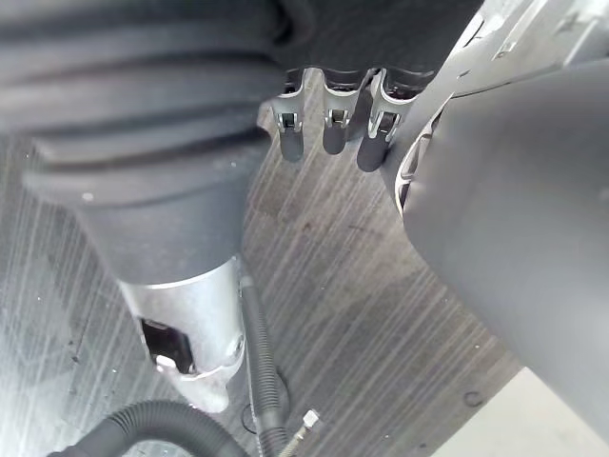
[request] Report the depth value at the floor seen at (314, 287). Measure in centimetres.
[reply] 69.4 cm
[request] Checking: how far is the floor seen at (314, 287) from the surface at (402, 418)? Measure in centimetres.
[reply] 42.8 cm
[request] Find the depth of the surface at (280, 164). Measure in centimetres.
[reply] 62.8 cm
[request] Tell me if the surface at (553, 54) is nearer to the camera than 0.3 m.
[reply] yes
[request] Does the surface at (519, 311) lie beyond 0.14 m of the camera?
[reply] no
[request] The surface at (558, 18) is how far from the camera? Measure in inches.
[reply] 5.3 in
